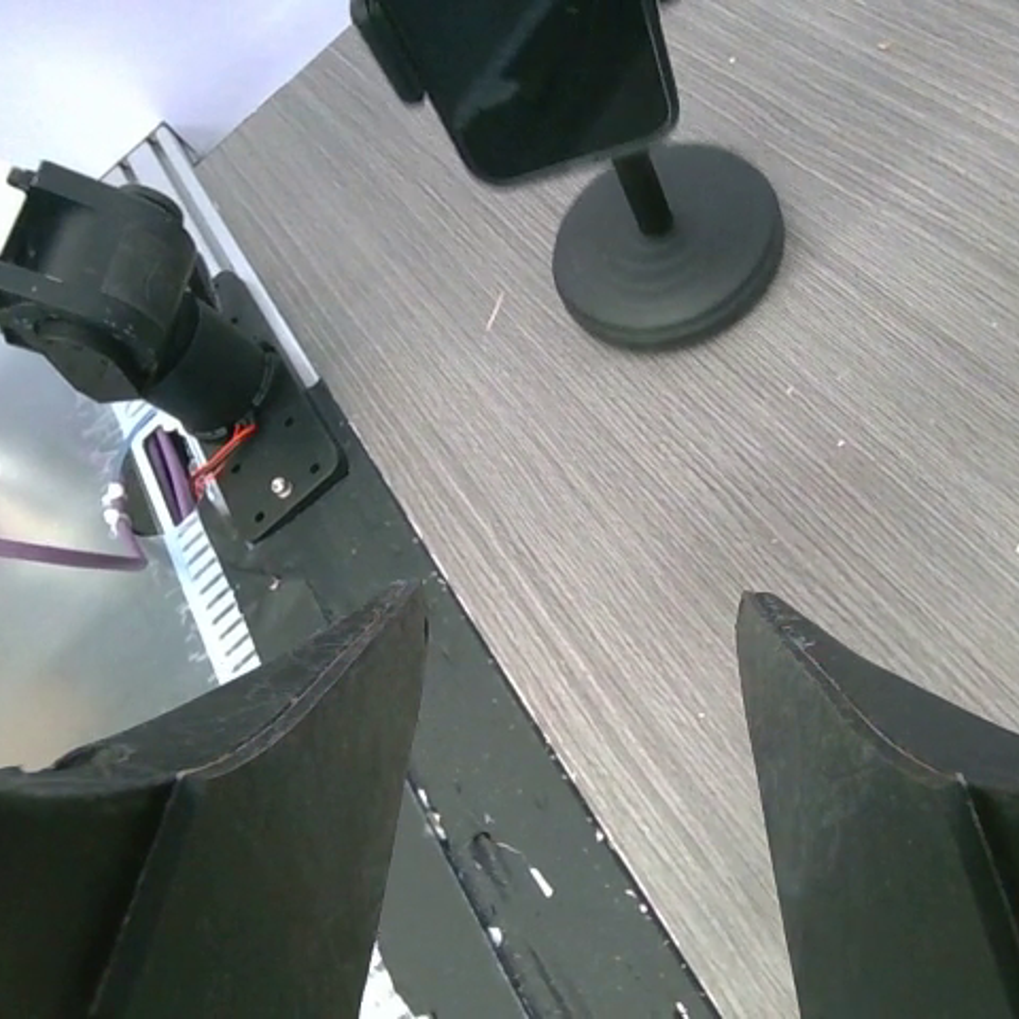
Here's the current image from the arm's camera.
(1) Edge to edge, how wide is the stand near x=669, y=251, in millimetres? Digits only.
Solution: 112
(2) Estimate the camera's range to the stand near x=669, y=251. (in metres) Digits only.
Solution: 0.389
